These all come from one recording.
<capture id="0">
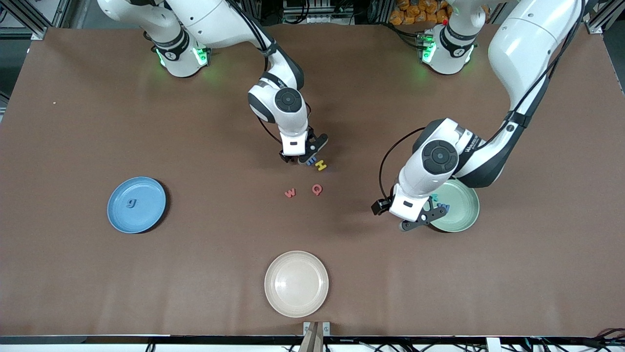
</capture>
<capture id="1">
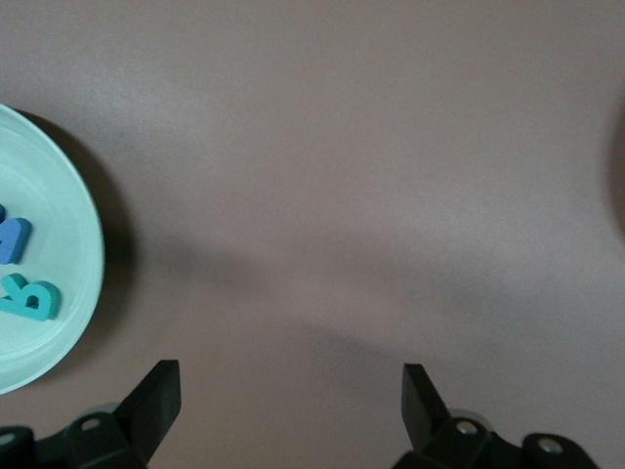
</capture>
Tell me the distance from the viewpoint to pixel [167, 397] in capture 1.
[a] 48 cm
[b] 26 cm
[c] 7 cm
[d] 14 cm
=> [d] 14 cm
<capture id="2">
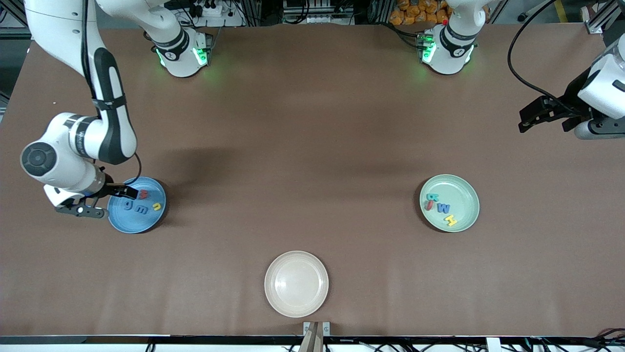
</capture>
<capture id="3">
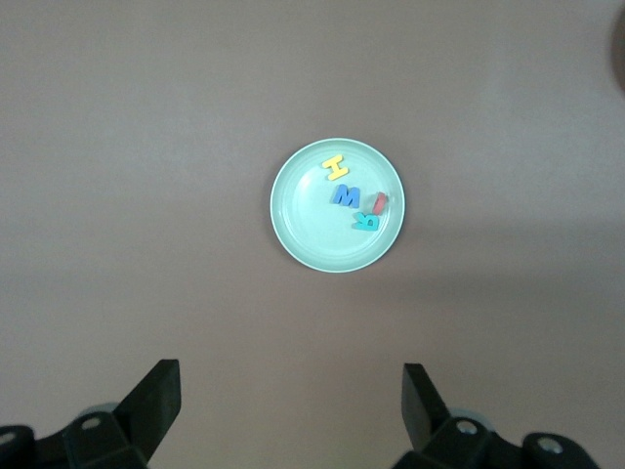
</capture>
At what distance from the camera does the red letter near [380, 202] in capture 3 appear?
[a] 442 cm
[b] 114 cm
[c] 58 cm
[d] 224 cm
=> [c] 58 cm
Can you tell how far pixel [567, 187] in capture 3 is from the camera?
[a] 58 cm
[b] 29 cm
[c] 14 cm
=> [a] 58 cm
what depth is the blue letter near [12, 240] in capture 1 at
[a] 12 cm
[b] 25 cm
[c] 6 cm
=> [b] 25 cm
